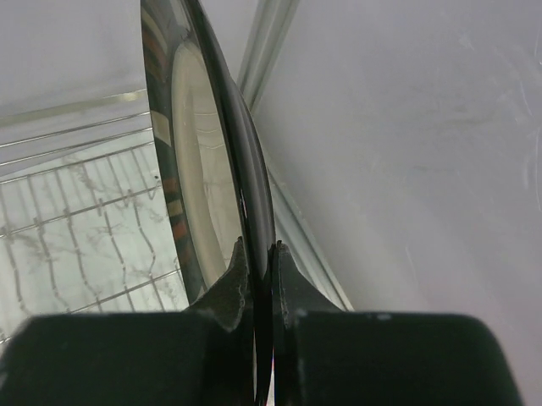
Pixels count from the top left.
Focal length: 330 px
### Relative to the camera, is point <316, 162> farther off than point <137, 68>?
yes

### How far into the scene is point <74, 301>, counting from the camera (centimeters)?
37.9 cm

### Let me know whether point <347, 238> is farther from the camera than 70 cm.
no

### How far is point <347, 238> located from point <137, 68> (centimeters)?
32.3 cm

